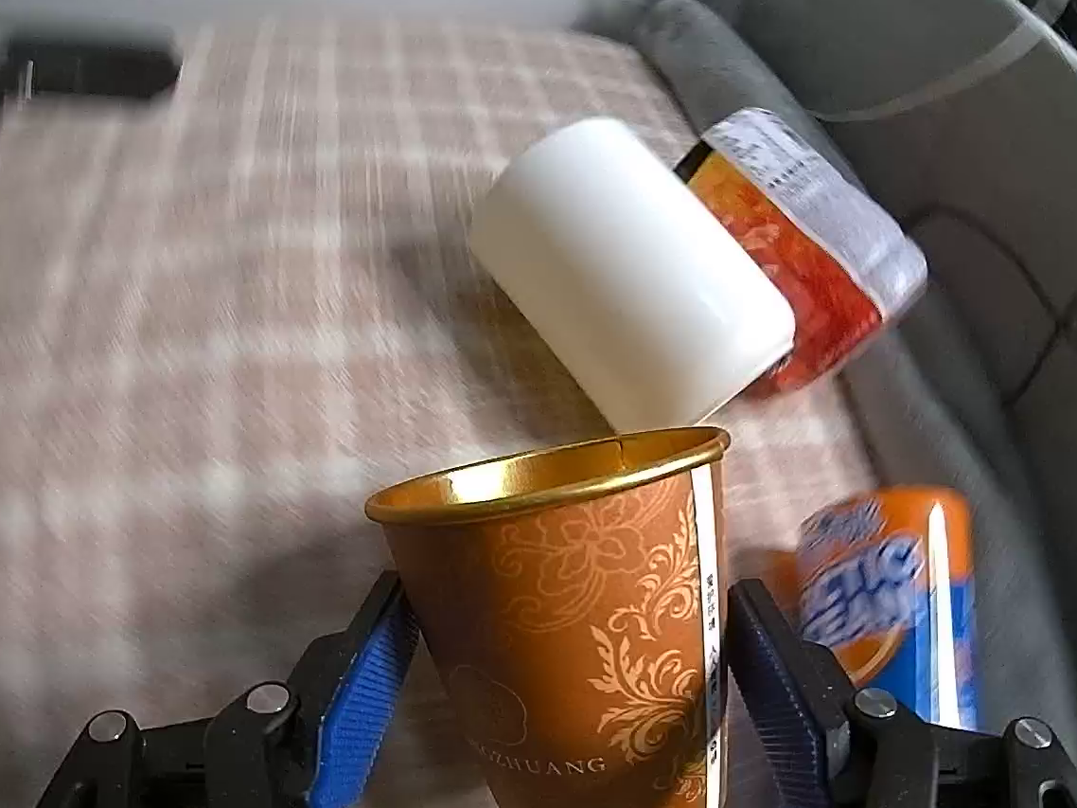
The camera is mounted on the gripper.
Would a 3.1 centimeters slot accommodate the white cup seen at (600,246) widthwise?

Nope

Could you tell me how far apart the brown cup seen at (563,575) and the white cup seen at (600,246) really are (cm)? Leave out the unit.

9.4

